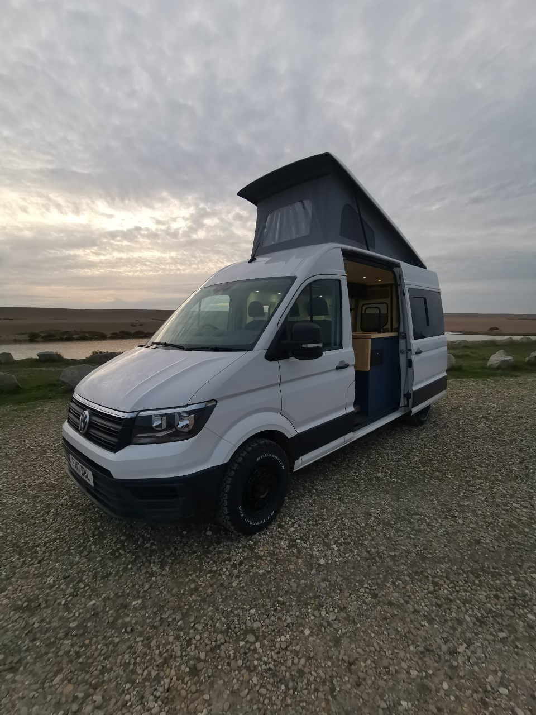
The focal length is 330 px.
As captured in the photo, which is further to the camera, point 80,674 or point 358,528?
point 358,528

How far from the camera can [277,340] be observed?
2896 mm

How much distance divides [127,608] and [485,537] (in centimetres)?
287

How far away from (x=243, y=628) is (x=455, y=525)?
2.08m

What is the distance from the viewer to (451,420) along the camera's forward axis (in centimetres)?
604

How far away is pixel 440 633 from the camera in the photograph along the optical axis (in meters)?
1.98

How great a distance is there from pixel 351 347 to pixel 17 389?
870cm

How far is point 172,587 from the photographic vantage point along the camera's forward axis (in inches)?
93.1

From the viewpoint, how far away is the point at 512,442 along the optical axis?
4969 mm

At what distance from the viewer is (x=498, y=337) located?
90.0 ft

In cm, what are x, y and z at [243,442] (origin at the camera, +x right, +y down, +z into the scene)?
(-19, 68, 266)

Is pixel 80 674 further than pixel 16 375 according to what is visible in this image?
No

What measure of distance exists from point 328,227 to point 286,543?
11.7ft

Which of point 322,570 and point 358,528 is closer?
point 322,570

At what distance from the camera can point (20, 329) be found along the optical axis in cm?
3612

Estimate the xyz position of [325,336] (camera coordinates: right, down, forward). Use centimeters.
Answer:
(61, -22, 349)

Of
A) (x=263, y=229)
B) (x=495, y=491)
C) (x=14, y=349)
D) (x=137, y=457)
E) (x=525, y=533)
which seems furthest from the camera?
(x=14, y=349)

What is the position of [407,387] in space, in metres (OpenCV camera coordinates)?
(2.04, 0.43, 4.85)

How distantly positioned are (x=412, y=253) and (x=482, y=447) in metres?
3.17

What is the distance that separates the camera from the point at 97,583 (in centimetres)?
241

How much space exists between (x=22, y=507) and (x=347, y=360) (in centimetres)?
374

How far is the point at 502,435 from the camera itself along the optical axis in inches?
208

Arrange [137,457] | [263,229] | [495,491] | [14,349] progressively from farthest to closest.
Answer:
[14,349] > [263,229] > [495,491] > [137,457]
